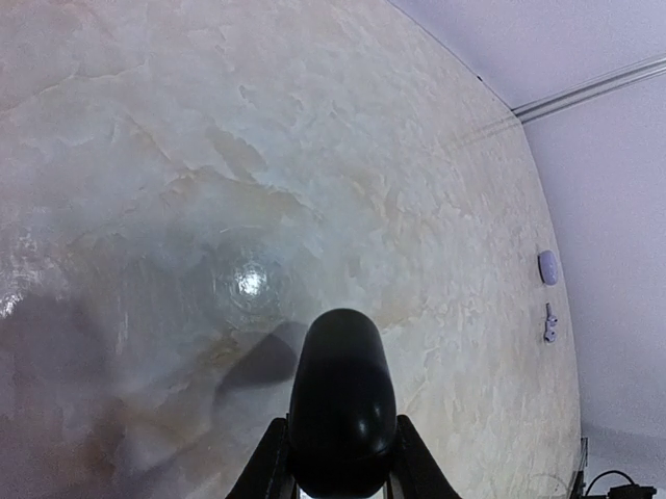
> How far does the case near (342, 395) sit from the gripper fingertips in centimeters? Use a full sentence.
The distance separating the case near (342, 395) from the fingertips is 3.0 cm.
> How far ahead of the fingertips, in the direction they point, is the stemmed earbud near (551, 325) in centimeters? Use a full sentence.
Ignoring sideways offset, the stemmed earbud near (551, 325) is ahead of the fingertips along the gripper's axis by 27.1 cm.
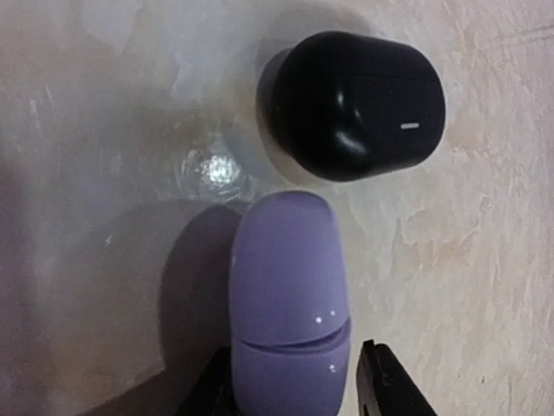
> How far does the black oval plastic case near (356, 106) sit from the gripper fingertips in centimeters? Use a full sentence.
The distance separating the black oval plastic case near (356, 106) from the fingertips is 6.2 cm.
